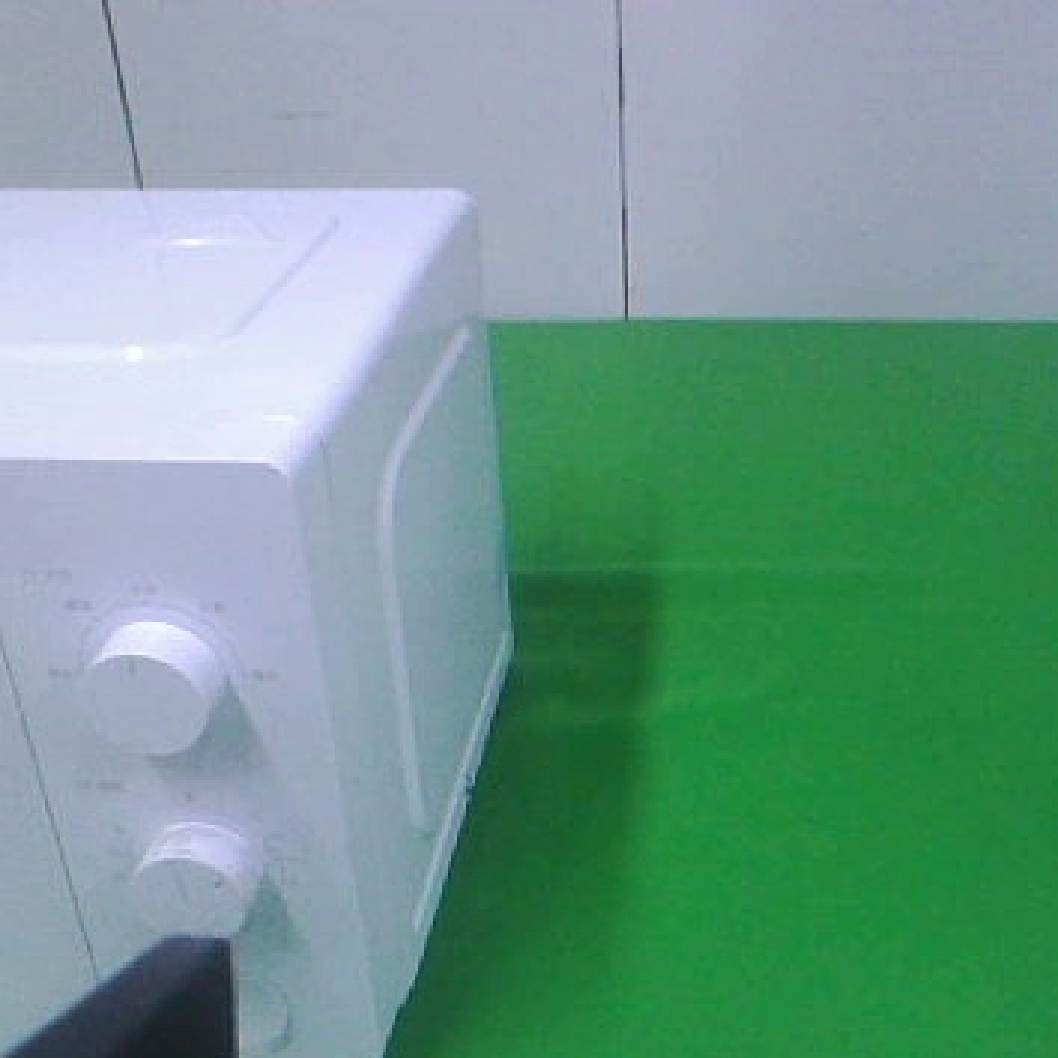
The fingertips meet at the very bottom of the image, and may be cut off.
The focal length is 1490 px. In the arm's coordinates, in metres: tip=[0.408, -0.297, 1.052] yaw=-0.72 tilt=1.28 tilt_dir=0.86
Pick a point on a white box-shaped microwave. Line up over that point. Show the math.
White box-shaped microwave: at (115, 605)
Going straight down, the gripper lands: below the image
Error right in the image ≈ -0.156 m
Error up in the image ≈ 0.278 m
Image right, in the arm's axes = (cos(yaw), sin(yaw)) = (cos(-0.72), sin(-0.72)) = (0.752, -0.659)
Image up, in the arm's axes = (-sin(yaw), cos(yaw)) = (0.659, 0.752)
Move = error right * image right + error up * image up = -0.156 * (0.752, -0.659) + 0.278 * (0.659, 0.752) = (0.066, 0.312) m
Goal = tip + move = (0.408, -0.297) + (0.066, 0.312) = (0.474, 0.015) m
Distance to move = sqrt(0.066^2 + 0.312^2) = 0.319 m
Lined up before moving (within 0.02 m)? 0.319 >= 0.02, so no
